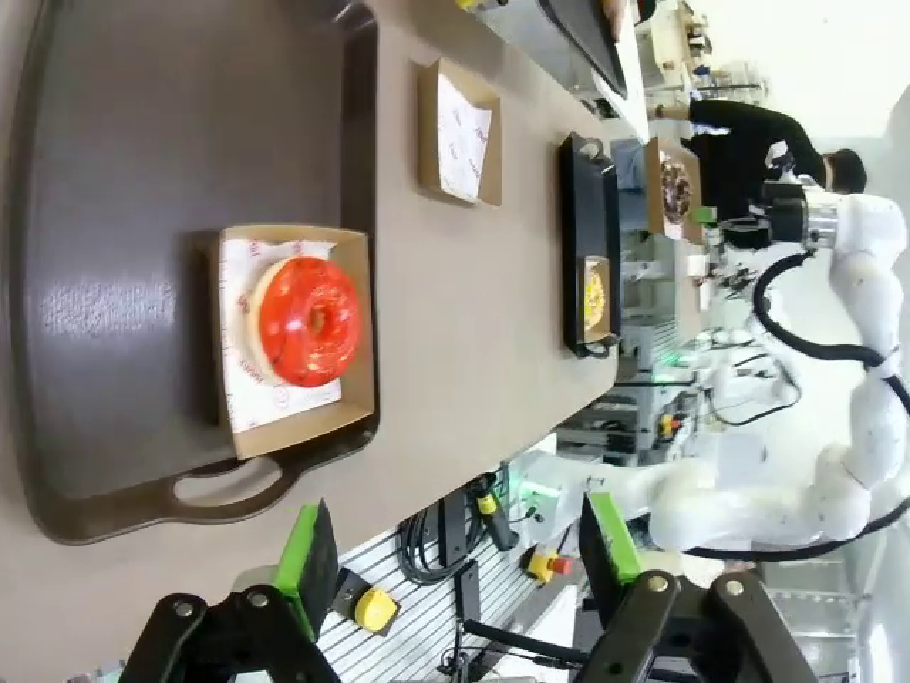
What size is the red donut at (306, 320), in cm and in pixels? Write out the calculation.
Physical size ≈ 9.1 cm
Edge pixels: (309, 256), (309, 387)
Size in pixels = 387 - 256 = 131 px
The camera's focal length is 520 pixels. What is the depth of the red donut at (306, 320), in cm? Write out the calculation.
Distance from the camera = focal length × physical size / size in pixels = 520 × 9.1 / 131 = 36.1 cm
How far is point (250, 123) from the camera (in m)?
0.324
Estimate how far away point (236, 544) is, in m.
0.337
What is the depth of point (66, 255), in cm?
22.6
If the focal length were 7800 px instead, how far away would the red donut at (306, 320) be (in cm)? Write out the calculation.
Distance from the camera = focal length × physical size / size in pixels = 7800 × 9.1 / 131 = 541.8 cm
